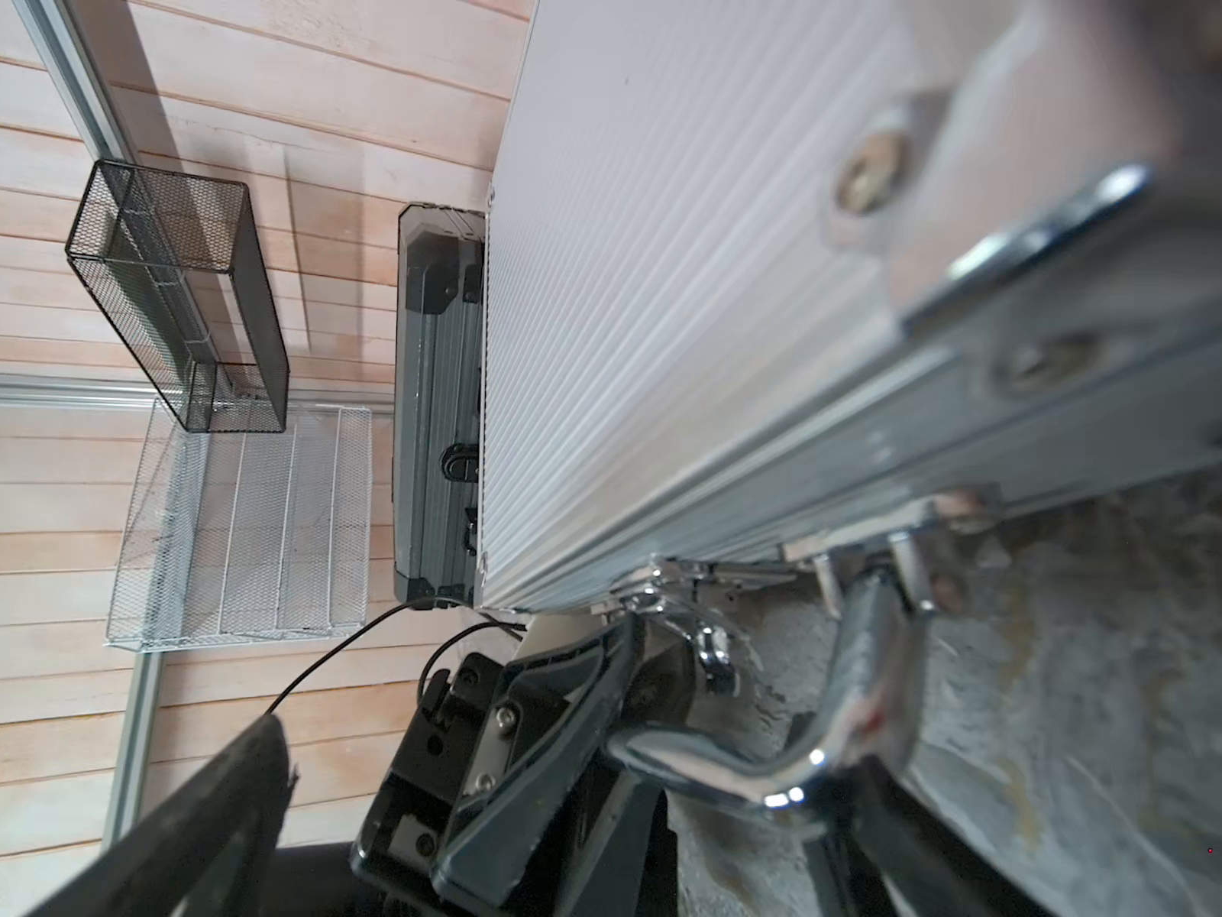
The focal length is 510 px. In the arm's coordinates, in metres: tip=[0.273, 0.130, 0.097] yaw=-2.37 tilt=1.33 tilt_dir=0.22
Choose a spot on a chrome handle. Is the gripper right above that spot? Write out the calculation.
Chrome handle: pixel (791, 763)
Going straight down, the gripper lands at: (909, 695)
Gap right in the image: about 0.026 m, after correcting for the viewing angle (in raw pixels, the point is left of the landing spot)
Gap up in the image: about 0.005 m, after correcting for the viewing angle (in raw pixels, the point is below the landing spot)
Image right, in the arm's axes = (cos(yaw), sin(yaw)) = (cos(-2.37), sin(-2.37)) = (-0.717, -0.697)
Image up, in the arm's axes = (-sin(yaw), cos(yaw)) = (0.697, -0.717)
Move = gap right * image right + gap up * image up = 0.026 * (-0.717, -0.697) + 0.005 * (0.697, -0.717) = (-0.015, -0.022) m
New position = tip + move = (0.273, 0.130) + (-0.015, -0.022) = (0.258, 0.108) m
Distance to move = sqrt((-0.015)^2 + (-0.022)^2) = 0.027 m
Lined up (within 0.02 m)? 0.027 >= 0.02, so no
